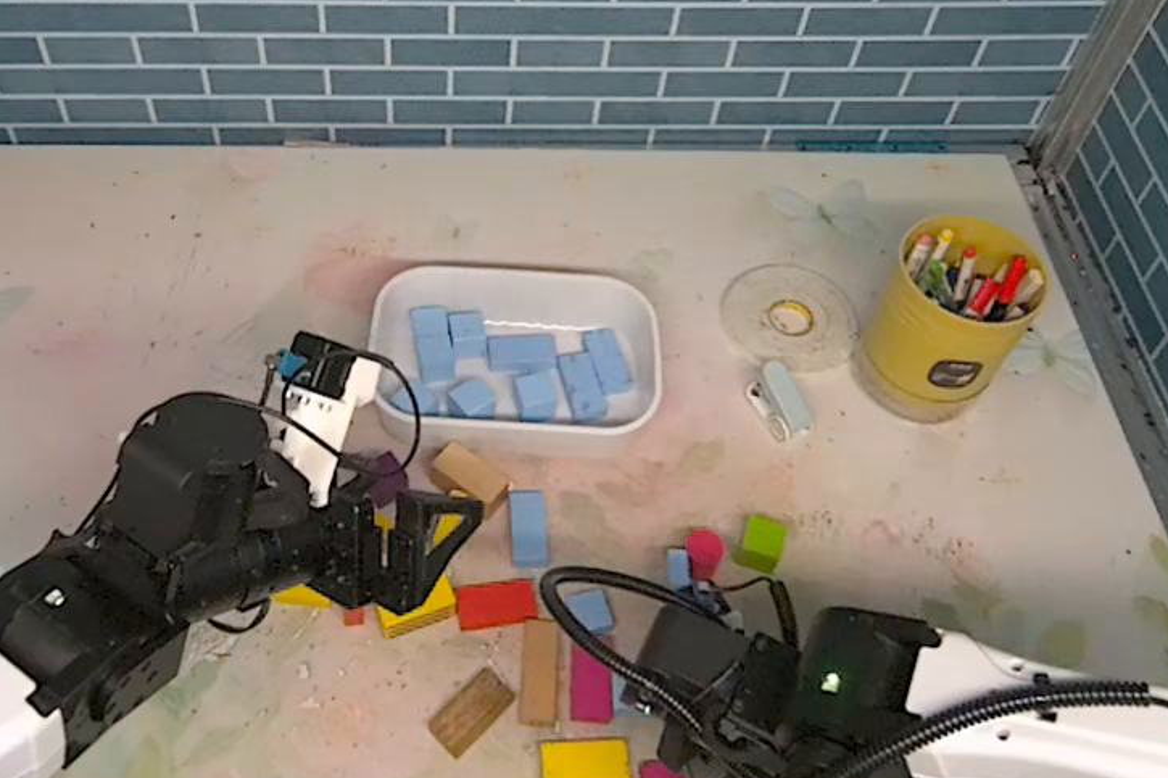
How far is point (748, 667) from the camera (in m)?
0.629
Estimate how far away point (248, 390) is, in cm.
105.5
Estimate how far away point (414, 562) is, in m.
0.653
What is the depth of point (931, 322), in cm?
93.0
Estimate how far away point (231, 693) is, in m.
0.884
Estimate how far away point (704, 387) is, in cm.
105.8
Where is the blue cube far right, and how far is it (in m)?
(538, 395), 1.029 m
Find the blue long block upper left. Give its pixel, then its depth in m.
(609, 363), 1.058 m
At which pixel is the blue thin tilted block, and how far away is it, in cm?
(585, 398), 103.4 cm
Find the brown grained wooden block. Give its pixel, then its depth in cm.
(469, 712), 85.7 cm
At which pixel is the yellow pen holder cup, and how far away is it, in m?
(960, 295), 0.999 m
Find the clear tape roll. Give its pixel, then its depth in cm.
(798, 318), 110.0 cm
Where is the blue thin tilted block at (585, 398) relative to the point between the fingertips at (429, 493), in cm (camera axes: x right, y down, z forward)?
13.3, -2.7, 28.2
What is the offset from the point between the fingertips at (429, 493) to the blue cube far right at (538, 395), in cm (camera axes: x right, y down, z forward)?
9.1, -3.0, 27.7
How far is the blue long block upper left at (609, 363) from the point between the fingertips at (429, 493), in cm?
34.8
